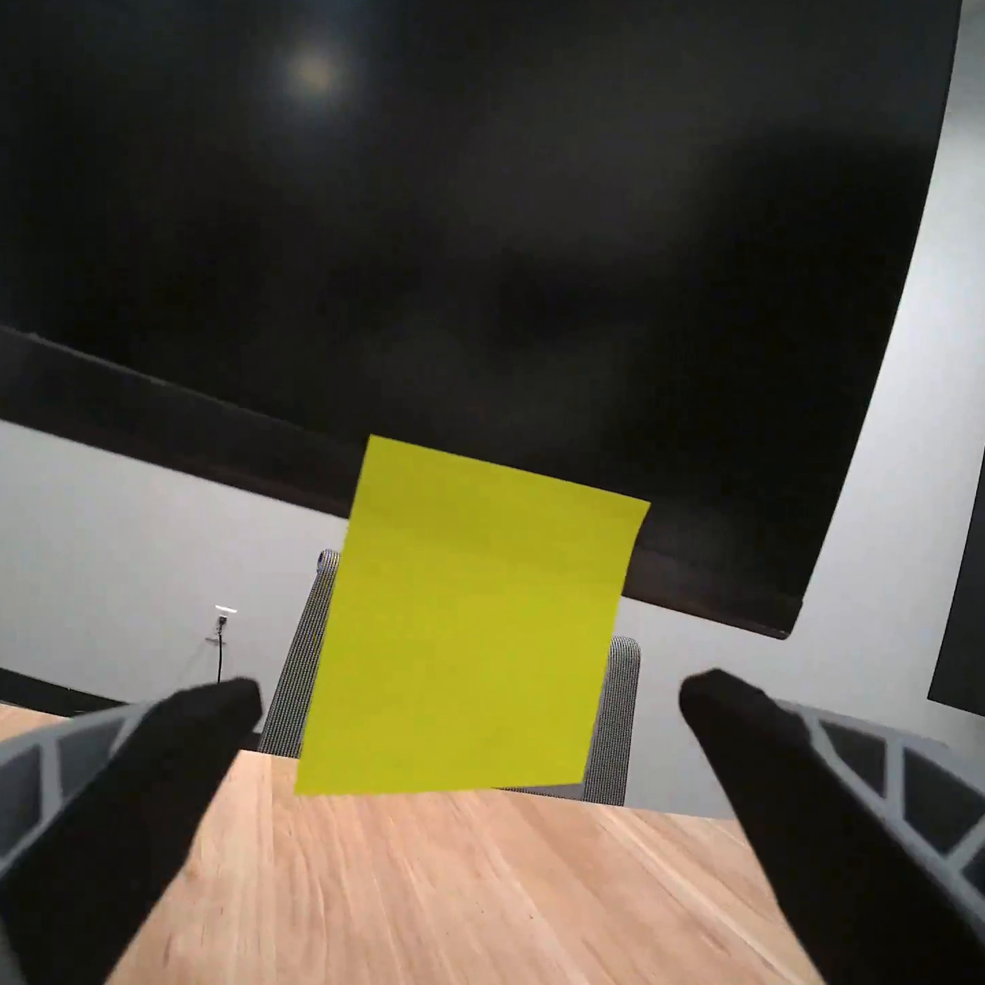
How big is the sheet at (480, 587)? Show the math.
Real size ≈ 7.5 cm
Endpoints: (432, 791), (509, 468)
Size in the image = √((509 - 432)² + (791 - 468)²) = 332 px
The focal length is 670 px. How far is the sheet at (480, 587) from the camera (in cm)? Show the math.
Depth = focal length · real size / size in the image = 670 · 7.5 / 332 = 15.1 cm
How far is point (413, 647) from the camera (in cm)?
14.3
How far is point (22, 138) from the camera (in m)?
0.09
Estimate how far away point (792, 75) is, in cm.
16.5
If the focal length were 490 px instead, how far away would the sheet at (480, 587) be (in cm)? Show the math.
Depth = focal length · real size / size in the image = 490 · 7.5 / 332 = 11.1 cm
